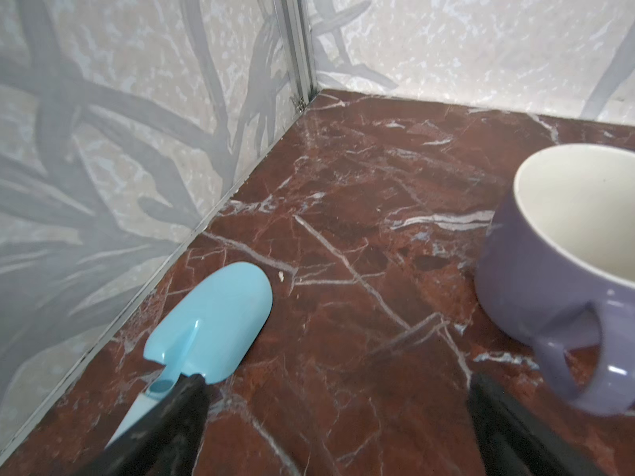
Operator: Need depth of the lilac ceramic mug near x=506, y=284 from the camera.
[a] 14.3 cm [b] 6.8 cm
Robot: [a]
Operator: How much distance lies between the lilac ceramic mug near x=506, y=284 and the surface at x=184, y=346, point to point?
[a] 33.3 cm [b] 19.9 cm
Robot: [b]
Operator: Estimate the distance from the camera to the surface at x=203, y=357.
[a] 17.4 cm [b] 9.8 cm
Robot: [a]
Operator: Can you tell how far the surface at x=97, y=404 is from the camera?
[a] 18.8 cm [b] 38.4 cm
Robot: [a]
Operator: Measure the surface at x=43, y=73 to the surface at x=220, y=319, straight line.
[a] 10.3 cm [b] 19.9 cm
Robot: [b]
Operator: Which one's further back, the surface at x=471, y=229 or the surface at x=220, y=319?
[a] the surface at x=471, y=229 [b] the surface at x=220, y=319
Robot: [a]
